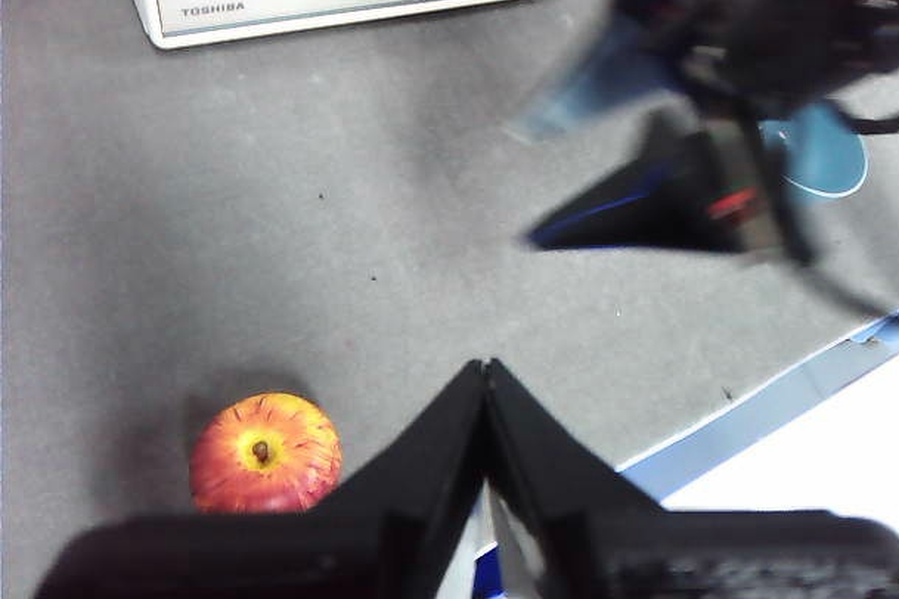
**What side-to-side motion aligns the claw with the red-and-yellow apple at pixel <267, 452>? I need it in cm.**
left 10.9

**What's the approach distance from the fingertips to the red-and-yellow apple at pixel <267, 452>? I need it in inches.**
6.9

